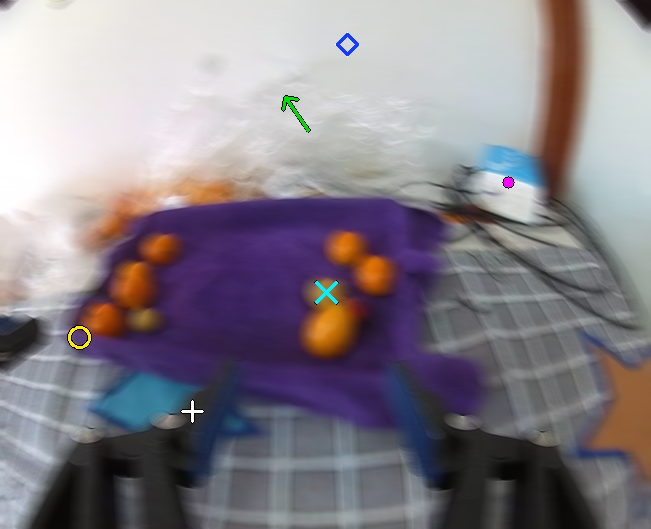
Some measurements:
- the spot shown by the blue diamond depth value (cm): 33.1
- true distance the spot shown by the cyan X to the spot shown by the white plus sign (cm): 16.5
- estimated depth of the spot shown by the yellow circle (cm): 20.1
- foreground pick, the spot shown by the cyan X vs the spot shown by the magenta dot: spot shown by the cyan X
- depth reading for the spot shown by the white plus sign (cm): 7.1
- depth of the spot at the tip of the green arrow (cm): 36.0
